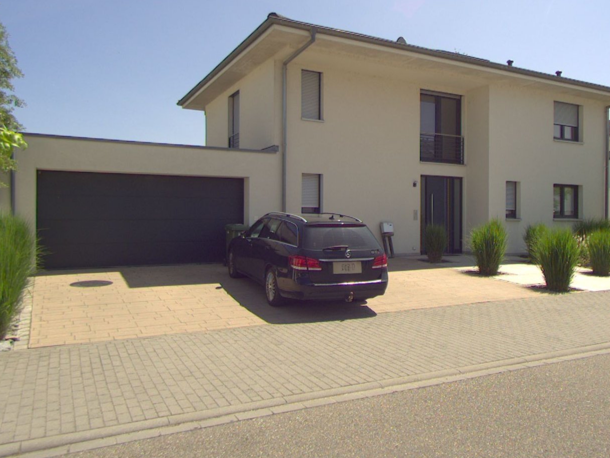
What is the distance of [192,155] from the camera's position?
12534 millimetres

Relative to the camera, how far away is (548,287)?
10624mm

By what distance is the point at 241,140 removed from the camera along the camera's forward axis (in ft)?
51.5

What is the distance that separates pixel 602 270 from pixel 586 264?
3.61 ft

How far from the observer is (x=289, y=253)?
7.63 metres

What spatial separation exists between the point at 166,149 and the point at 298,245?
20.1ft

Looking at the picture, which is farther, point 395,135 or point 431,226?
point 395,135

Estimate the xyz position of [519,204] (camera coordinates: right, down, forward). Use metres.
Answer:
(7.33, -0.80, 16.59)

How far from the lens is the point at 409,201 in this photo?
15728 mm

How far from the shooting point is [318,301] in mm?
8489

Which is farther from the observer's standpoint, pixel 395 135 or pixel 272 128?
pixel 395 135

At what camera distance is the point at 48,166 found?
11097 mm

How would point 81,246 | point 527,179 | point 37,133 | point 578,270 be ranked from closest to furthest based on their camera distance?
point 37,133, point 81,246, point 578,270, point 527,179

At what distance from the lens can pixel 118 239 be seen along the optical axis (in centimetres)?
1225

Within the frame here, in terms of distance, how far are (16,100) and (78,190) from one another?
2715 mm

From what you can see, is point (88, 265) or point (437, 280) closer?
point (437, 280)

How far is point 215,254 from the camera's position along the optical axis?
13.3 metres

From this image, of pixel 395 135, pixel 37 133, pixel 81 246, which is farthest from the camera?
pixel 395 135

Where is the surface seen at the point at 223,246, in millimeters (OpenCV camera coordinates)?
(-2211, 449, 13356)

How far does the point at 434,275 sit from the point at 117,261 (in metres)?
7.68

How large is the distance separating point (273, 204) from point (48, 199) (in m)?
5.49

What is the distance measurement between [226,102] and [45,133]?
7.18 metres

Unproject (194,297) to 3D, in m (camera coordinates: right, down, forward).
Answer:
(-1.96, 1.17, 8.87)
